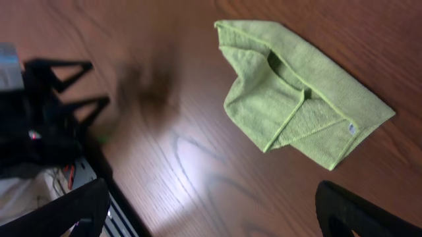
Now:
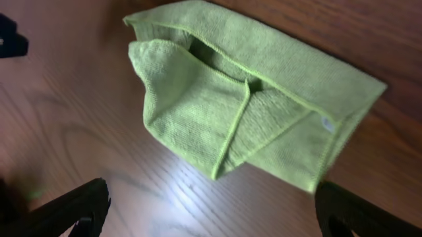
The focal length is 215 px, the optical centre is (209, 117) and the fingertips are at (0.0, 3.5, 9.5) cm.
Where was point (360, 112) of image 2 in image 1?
[374, 126]
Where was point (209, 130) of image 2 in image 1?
[269, 118]
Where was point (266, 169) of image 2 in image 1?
[302, 151]
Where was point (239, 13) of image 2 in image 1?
[306, 41]
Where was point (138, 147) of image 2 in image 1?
[206, 122]
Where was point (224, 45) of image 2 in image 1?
[292, 62]
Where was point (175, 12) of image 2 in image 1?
[259, 28]
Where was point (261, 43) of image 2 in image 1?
[318, 67]
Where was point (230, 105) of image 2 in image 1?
[288, 104]
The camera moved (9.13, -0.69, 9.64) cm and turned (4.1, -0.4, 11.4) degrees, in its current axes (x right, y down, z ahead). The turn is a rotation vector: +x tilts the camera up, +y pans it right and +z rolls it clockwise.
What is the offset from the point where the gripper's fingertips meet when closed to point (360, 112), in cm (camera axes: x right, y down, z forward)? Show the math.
Match in image 1: (374, 126)
Lens distortion: small, but the shift is too small to rely on once the turn is undone
Estimated depth ≈ 17.9 cm
Right of the camera ≈ 12.8 cm
Down from the camera ≈ -0.4 cm
Offset = (right, down, depth) - fingertips = (12.8, -0.4, 17.9) - (0.0, 3.5, 9.5) = (12.8, -3.9, 8.4) cm
Between the fingers? no
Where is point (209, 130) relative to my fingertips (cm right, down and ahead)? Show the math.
Match in image 1: (269, 118)
Lens distortion: small
Corrected for the turn = (269, 118) rotated by (-4.1, 0.4, -11.4) degrees = (271, 121)
Disparity in x = 271 - 209 = 62 px
Pixels from centre = 271 - 209 = 62 px
Depth = (focal length × move right - pixels from centre × move ahead) / disparity = (215 × 9.13 - 62 × 9.64) / 62 = (1962.95 - 597.68) / 62 = 1365.27 / 62 = 22.0 cm
Right of the camera = (x - centre x) × depth / focal length = (209 - 209) × 22.0 / 215 = 0.0 cm
Down from the camera = (y - centre y) × depth / focal length = (130 - 117) × 22.0 / 215 = 1.3 cm
Offset = (right, down, depth) - fingertips = (0.0, 1.3, 22.0) - (0.0, 3.5, 9.5) = (0.0, -2.2, 12.5) cm
Between the fingers? no
